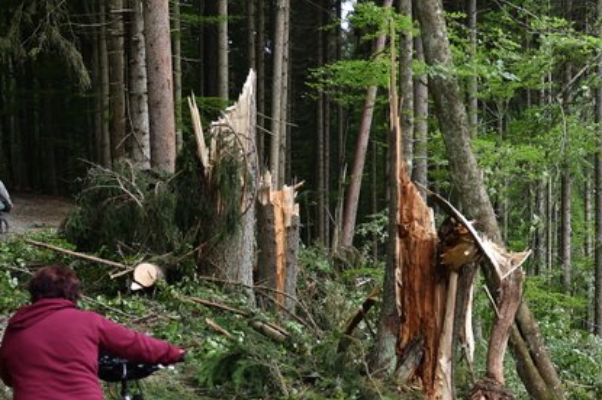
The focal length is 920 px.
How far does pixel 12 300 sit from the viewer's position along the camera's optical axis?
1277 centimetres

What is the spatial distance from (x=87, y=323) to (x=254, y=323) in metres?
6.08

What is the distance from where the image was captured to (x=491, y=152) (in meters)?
17.3

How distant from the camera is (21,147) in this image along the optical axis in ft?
118

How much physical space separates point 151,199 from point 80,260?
129 centimetres

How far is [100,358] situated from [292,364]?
180 inches

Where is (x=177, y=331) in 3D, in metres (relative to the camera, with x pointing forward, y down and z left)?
(10.90, 1.54, 1.41)

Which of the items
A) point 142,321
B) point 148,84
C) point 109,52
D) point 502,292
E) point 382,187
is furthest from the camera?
point 382,187

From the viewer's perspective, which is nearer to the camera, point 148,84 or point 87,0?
point 148,84

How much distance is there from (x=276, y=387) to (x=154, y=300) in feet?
12.0

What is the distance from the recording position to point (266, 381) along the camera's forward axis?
29.8 ft

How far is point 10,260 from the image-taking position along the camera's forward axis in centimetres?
1462

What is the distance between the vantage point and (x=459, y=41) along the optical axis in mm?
18231

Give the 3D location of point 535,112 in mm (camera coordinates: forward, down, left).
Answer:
(15460, -1517, -4038)

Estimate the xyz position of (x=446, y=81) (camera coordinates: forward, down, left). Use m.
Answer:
(9.14, -1.18, -1.46)

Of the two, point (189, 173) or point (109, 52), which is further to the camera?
point (109, 52)

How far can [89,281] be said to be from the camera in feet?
42.4

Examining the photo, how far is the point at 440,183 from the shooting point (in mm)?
20128

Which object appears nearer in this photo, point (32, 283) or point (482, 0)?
point (32, 283)

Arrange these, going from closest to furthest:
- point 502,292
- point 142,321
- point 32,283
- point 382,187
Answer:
point 32,283 → point 502,292 → point 142,321 → point 382,187

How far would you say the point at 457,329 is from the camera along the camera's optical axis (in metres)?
9.23

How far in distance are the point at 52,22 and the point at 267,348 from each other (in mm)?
10104

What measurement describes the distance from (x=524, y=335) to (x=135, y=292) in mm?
5575
